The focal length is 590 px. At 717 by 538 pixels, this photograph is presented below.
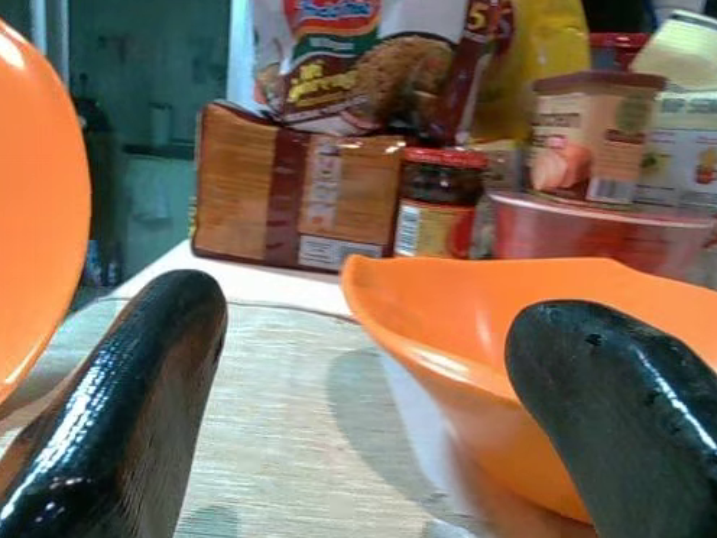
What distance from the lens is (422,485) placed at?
19.1cm

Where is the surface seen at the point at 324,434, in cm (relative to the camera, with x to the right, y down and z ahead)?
(-1.3, 6.2, 21.8)

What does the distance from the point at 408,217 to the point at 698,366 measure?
0.361 m

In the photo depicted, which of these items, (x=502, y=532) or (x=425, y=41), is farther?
(x=425, y=41)

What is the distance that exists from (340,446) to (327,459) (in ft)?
0.036

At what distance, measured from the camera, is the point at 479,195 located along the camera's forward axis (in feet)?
1.400

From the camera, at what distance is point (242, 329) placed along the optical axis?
32.3 centimetres

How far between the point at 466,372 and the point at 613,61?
1.486 feet

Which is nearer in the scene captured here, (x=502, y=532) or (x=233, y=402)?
(x=502, y=532)

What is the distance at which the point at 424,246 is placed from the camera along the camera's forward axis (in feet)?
1.400

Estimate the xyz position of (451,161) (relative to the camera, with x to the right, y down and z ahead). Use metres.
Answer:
(0.064, -0.075, 0.410)

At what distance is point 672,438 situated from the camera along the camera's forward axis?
2.60 inches

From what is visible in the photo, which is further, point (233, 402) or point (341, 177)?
point (341, 177)

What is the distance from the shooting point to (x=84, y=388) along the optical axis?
0.207 ft

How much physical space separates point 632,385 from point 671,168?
0.424m

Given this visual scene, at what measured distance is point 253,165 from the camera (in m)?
0.462

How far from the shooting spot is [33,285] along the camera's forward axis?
0.686ft
